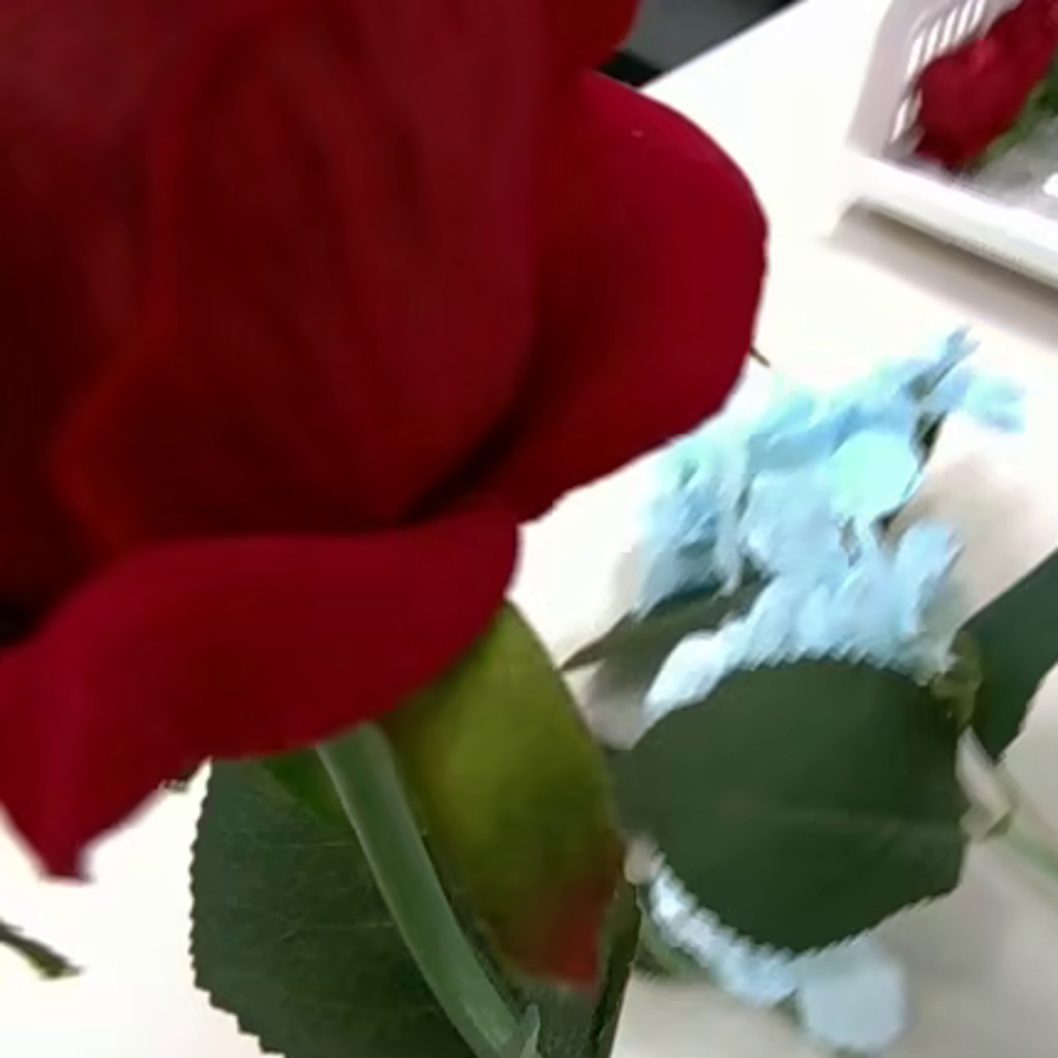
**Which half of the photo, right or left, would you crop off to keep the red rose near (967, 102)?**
Left

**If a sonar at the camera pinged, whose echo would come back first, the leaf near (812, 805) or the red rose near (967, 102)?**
The leaf

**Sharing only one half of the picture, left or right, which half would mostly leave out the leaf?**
Left

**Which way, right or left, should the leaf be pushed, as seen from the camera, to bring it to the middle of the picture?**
Left

